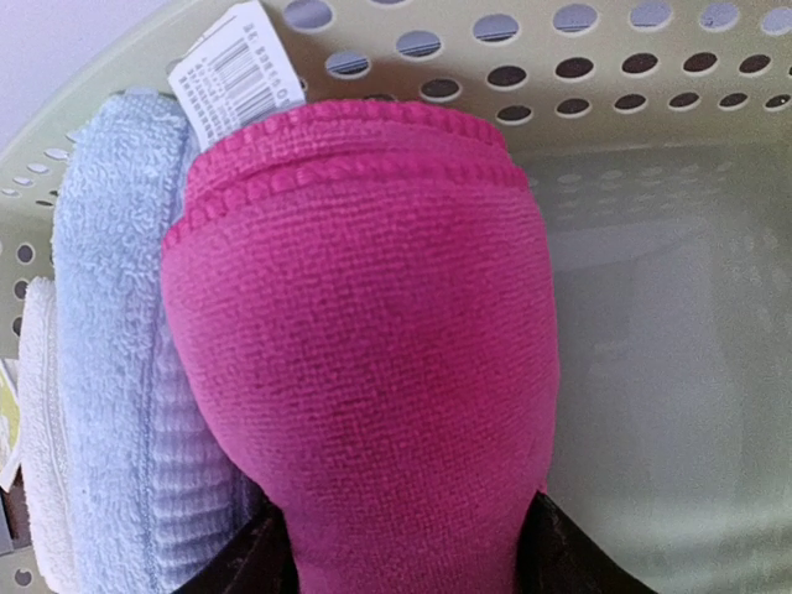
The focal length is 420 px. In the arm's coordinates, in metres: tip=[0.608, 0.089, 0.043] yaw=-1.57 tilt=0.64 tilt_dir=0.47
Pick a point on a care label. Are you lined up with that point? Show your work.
Care label: pixel (235, 79)
Spot straight below the gripper: (409, 519)
Error right in the image ≈ -0.015 m
Error up in the image ≈ 0.089 m
Image right, in the arm's axes = (cos(yaw), sin(yaw)) = (cos(-1.57), sin(-1.57)) = (0.001, -1.000)
Image up, in the arm's axes = (-sin(yaw), cos(yaw)) = (1.000, 0.001)
Move = error right · image right + error up · image up = -0.015 · (0.001, -1.000) + 0.089 · (1.000, 0.001) = (0.089, 0.015) m
Target = tip + move = (0.608, 0.089) + (0.089, 0.015) = (0.697, 0.104) m
Length of the move = √(0.089² + 0.015²) = 0.090 m
Lined up (within 0.02 m)? 0.090 ≥ 0.02, so no
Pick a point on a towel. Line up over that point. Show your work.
Towel: pixel (359, 277)
Spot straight below the gripper: (409, 519)
Error right in the image ≈ 0.007 m, after correcting for the viewing angle (in raw pixels, the point is left of the landing spot)
Error up in the image ≈ 0.052 m
Image right, in the arm's axes = (cos(yaw), sin(yaw)) = (cos(-1.57), sin(-1.57)) = (0.001, -1.000)
Image up, in the arm's axes = (-sin(yaw), cos(yaw)) = (1.000, 0.001)
Move = error right · image right + error up · image up = 0.007 · (0.001, -1.000) + 0.052 · (1.000, 0.001) = (0.052, -0.007) m
Target = tip + move = (0.608, 0.089) + (0.052, -0.007) = (0.660, 0.082) m
Length of the move = √(0.052² + (-0.007)²) = 0.052 m
Lined up already (within 0.02 m)? 0.052 ≥ 0.02, so no
